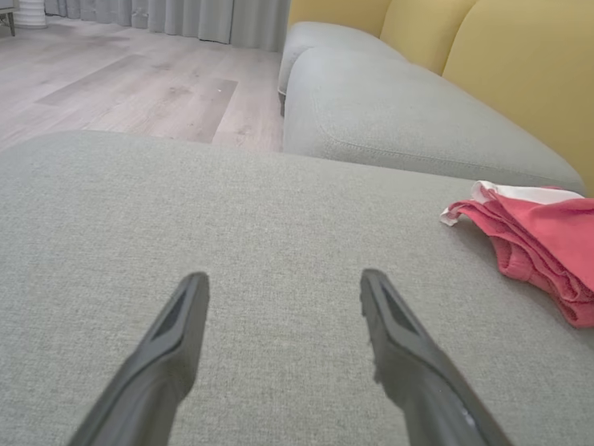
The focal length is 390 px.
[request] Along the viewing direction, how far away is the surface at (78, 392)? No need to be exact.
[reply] 19 centimetres, roughly.
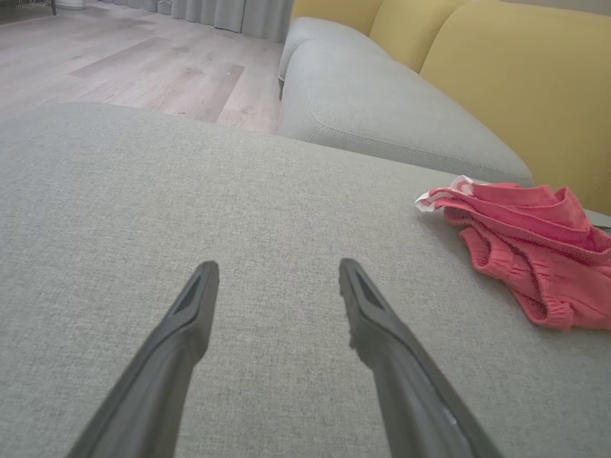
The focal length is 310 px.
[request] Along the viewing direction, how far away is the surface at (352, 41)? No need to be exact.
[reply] 171 centimetres, roughly.
